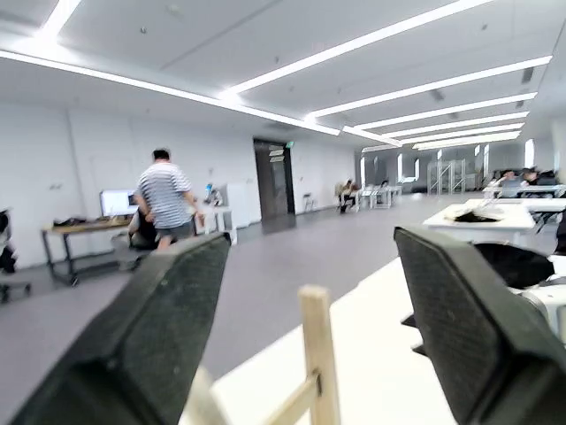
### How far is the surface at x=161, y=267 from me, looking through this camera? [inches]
It's roughly 2.5 in from the lens.

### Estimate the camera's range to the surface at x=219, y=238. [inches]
It's roughly 3.7 in from the lens.

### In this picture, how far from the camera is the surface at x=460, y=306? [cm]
Roughly 6.2 cm.

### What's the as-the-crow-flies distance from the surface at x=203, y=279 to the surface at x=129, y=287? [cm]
Somewhere around 2.1 cm.

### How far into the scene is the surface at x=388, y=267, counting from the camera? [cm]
Around 92.0 cm.

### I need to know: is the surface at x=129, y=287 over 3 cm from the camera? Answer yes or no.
Yes

